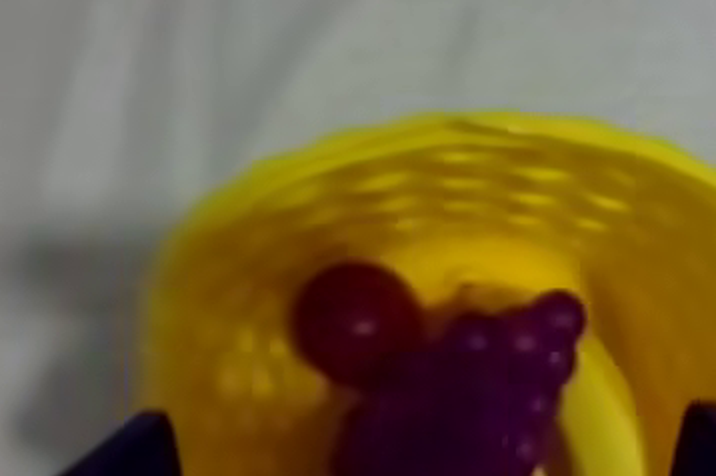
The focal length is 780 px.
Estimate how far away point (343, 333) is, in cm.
28.9
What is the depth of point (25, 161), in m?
0.369
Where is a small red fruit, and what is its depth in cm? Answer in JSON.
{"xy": [357, 321], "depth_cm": 28.9}
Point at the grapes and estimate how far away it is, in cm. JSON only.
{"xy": [451, 433], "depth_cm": 25.8}
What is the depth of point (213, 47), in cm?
37.4
